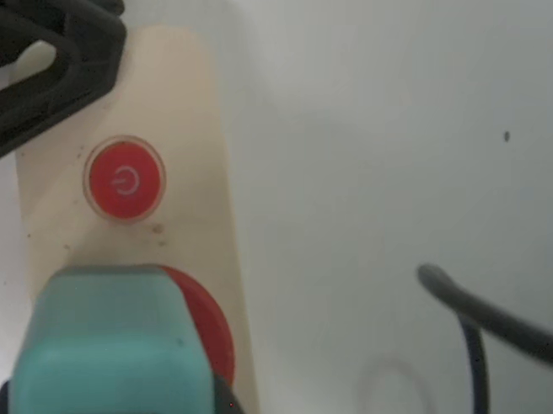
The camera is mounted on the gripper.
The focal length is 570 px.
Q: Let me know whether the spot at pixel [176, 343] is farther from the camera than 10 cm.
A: no
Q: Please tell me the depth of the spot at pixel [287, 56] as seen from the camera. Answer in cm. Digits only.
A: 15
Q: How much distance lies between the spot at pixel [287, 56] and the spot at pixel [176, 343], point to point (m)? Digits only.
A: 0.09
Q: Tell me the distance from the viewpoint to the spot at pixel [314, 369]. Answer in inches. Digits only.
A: 6
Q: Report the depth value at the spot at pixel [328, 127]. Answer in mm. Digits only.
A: 152
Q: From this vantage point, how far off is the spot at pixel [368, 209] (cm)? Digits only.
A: 16
